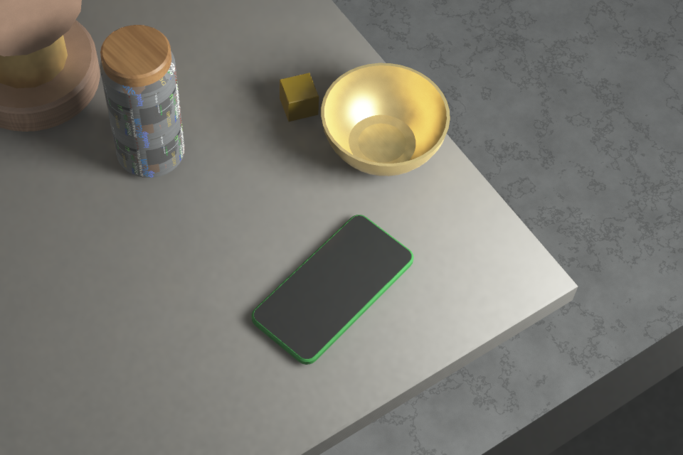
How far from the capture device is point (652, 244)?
6.917 ft

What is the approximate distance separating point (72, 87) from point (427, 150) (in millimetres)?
337

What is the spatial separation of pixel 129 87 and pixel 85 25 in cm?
23.8

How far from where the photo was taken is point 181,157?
1.17 m

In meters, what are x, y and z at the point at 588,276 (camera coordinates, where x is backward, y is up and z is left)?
(-2.071, -0.080, -0.407)

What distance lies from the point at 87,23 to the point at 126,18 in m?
0.04

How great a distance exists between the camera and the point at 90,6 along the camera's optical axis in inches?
50.31

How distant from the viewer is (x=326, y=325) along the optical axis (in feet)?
3.56

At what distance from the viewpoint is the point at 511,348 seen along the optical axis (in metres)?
2.00

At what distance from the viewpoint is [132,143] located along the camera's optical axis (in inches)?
44.09

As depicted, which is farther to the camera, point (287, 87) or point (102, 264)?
point (287, 87)

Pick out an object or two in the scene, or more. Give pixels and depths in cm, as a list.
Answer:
- bowl (385, 118): 121.2 cm
- block (299, 97): 119.0 cm

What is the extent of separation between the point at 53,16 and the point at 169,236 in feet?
0.72

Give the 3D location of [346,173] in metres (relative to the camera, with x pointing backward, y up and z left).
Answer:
(-1.182, 0.050, -0.004)

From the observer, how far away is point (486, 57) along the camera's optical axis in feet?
7.57

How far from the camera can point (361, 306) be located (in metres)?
1.10

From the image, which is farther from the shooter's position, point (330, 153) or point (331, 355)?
point (330, 153)
